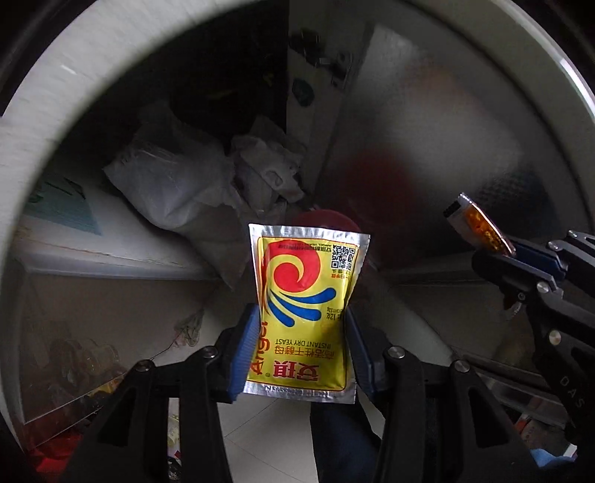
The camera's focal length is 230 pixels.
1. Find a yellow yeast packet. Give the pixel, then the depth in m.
<305, 308>, 0.110 metres
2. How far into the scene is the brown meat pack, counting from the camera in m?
No brown meat pack in view, so I can't say.
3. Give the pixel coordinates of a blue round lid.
I can't see the blue round lid here.
